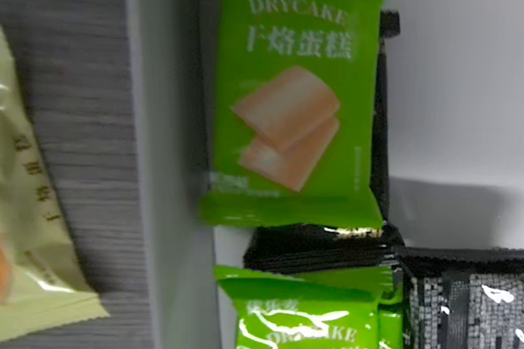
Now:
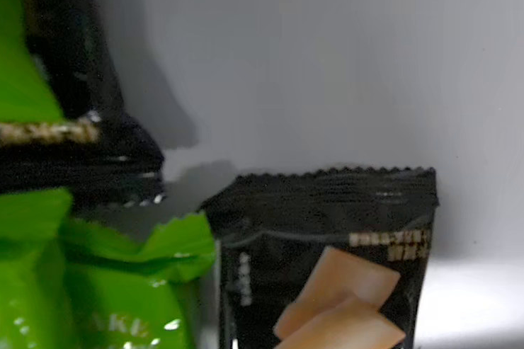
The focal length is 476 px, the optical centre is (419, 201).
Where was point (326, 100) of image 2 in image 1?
[490, 213]
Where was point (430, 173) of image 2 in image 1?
out of view
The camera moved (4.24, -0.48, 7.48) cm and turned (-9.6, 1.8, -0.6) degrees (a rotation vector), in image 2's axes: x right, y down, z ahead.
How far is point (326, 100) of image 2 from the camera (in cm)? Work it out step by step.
In image 1: (490, 213)
Lens distortion: small, but non-square pixels can throw off triangulation
Depth ≈ 10.7 cm
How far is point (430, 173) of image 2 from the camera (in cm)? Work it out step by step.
In image 1: out of view, so can't triangulate
Depth ≈ 11.5 cm
